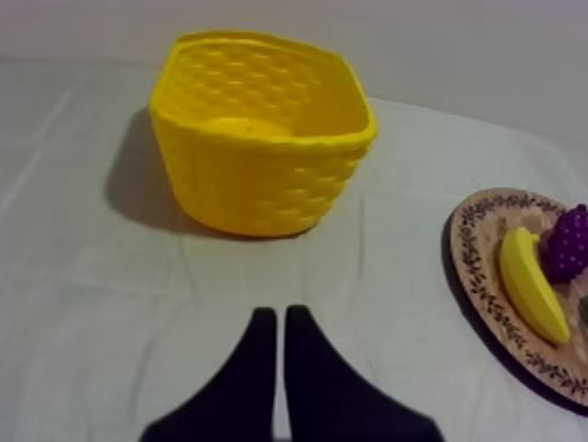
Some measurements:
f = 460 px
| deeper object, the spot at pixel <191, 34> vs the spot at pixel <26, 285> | the spot at pixel <191, 34> |
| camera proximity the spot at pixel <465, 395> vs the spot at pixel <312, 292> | the spot at pixel <465, 395> |
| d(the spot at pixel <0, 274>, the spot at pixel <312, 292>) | 26.4 cm |
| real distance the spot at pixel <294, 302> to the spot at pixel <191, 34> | 31.3 cm |
